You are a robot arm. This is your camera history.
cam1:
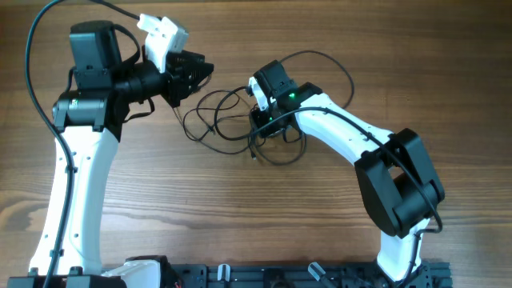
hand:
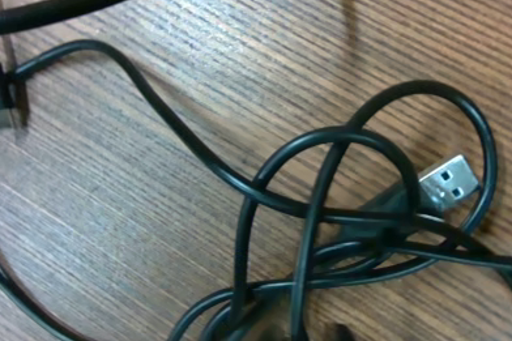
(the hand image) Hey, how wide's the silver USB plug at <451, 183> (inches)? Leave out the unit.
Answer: 0.6
